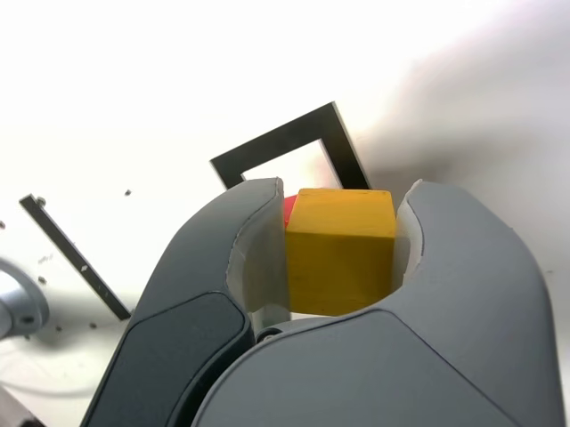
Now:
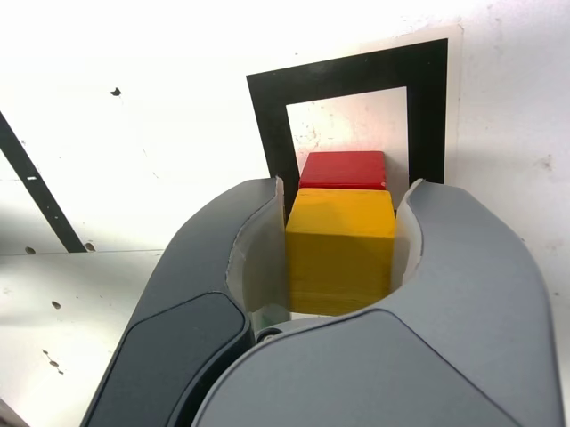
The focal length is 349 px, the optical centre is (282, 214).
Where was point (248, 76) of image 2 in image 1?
[211, 160]
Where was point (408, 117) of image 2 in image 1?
[329, 160]
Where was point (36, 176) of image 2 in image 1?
[86, 266]
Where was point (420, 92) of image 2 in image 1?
[330, 140]
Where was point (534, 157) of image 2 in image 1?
[434, 164]
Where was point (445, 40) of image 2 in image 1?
[332, 102]
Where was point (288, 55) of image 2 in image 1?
[232, 140]
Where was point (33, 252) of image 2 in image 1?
[95, 326]
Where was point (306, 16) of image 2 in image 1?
[235, 112]
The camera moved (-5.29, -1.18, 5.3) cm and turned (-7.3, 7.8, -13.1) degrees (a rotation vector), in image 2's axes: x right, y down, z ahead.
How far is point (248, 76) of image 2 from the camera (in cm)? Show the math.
In image 1: (211, 160)
Lens distortion: small
With the camera's turn undone = (211, 160) rotated by (7.3, -7.8, 13.1) degrees = (178, 89)
Parallax in x = 178 - 248 = -70 px
Pixels from centre = 178 - 282 = -104 px
Depth = (focal length * move right - pixels from centre * move ahead) / parallax = (349 * (-5.29) - (-104) * 5.3) / (-70) = (-1846.21 - (-551.2)) / (-70) = -1295.01 / (-70) = 18.5 cm
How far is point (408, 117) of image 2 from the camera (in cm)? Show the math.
In image 1: (329, 160)
Lens distortion: small
With the camera's turn undone = (329, 160) rotated by (7.3, -7.8, 13.1) degrees = (298, 121)
Parallax in x = 298 - 408 = -110 px
Pixels from centre = 298 - 282 = 16 px
Depth = (focal length * move right - pixels from centre * move ahead) / parallax = (349 * (-5.29) - 16 * 5.3) / (-110) = (-1846.21 - 84.8) / (-110) = -1931.01 / (-110) = 17.6 cm
